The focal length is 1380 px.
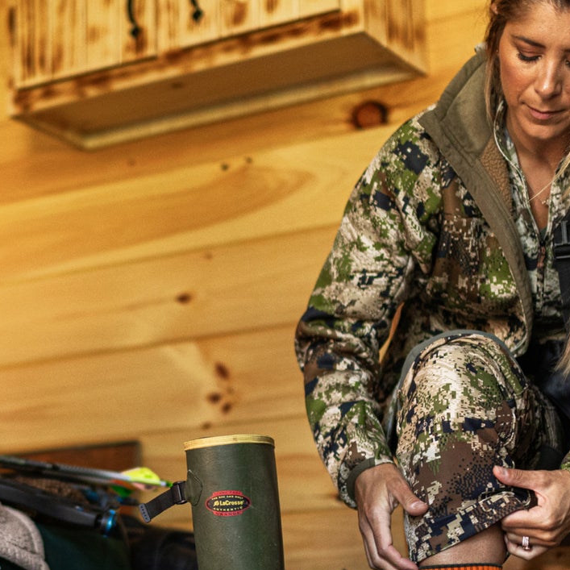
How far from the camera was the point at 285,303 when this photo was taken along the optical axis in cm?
232

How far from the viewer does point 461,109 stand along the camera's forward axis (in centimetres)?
160

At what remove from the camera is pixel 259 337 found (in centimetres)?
233

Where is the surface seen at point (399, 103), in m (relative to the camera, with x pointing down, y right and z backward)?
(-0.30, 0.19, -2.29)

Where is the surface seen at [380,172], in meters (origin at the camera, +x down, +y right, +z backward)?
(-0.13, 0.11, -1.62)

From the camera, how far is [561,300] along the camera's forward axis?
1.56 meters

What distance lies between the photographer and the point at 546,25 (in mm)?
1478

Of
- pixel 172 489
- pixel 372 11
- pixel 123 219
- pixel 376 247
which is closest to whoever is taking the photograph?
pixel 172 489

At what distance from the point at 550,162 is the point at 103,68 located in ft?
3.20

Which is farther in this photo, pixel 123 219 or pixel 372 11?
pixel 123 219

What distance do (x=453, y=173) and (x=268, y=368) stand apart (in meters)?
0.80

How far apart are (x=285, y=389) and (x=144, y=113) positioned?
1.89 ft

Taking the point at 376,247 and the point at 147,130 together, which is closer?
the point at 376,247

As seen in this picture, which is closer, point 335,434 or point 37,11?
point 335,434

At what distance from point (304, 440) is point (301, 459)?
32mm

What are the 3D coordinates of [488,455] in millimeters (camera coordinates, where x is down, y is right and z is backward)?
(158, 188, -1266)

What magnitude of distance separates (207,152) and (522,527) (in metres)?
1.33

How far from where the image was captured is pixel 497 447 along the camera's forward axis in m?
1.28

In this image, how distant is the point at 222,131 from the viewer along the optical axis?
8.07ft

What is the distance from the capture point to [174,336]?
242cm

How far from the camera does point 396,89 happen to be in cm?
230

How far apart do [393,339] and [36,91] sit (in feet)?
3.26

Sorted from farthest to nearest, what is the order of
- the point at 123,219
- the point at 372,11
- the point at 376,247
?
1. the point at 123,219
2. the point at 372,11
3. the point at 376,247
